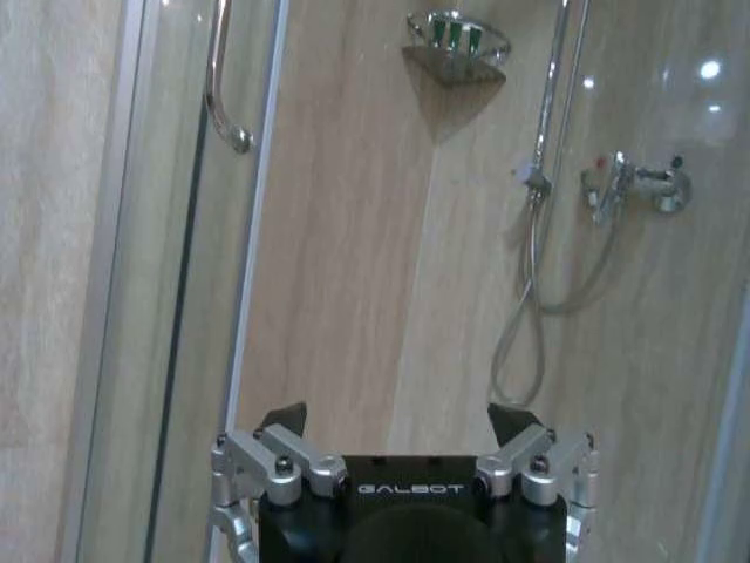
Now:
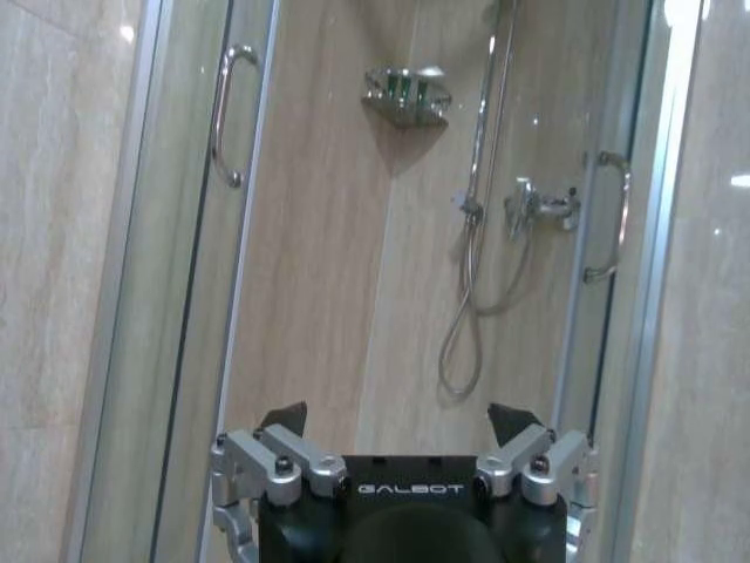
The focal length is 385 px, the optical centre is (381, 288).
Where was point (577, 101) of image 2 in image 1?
[687, 42]
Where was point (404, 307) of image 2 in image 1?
[448, 298]
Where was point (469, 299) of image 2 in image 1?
[531, 292]
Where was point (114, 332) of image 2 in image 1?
[105, 332]
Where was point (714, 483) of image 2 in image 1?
out of view
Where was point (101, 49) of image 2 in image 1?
out of view
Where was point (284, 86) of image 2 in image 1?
[311, 30]
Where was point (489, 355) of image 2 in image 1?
[555, 363]
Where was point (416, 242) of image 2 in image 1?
[464, 221]
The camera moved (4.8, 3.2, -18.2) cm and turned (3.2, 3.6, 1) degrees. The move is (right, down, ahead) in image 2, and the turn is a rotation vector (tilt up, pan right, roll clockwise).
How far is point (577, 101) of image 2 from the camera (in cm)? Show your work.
In image 1: (687, 42)
Lens distortion: small, but non-square pixels can throw off triangulation
Estimated depth: about 105.4 cm
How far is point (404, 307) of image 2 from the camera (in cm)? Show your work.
In image 1: (448, 298)
Lens distortion: small
Without the rotation = (448, 298) rotated by (-3.2, -3.6, -1) degrees = (424, 318)
Disparity in x = 424 - 404 = 20 px
Pixels from centre = 424 - 381 = 43 px
Depth = (focal length * move right - pixels from centre * move ahead) / disparity = (385 * 4.8 - 43 * (-18.2)) / 20 = (1848 - (-782.6)) / 20 = 2630.6 / 20 = 131.5 cm
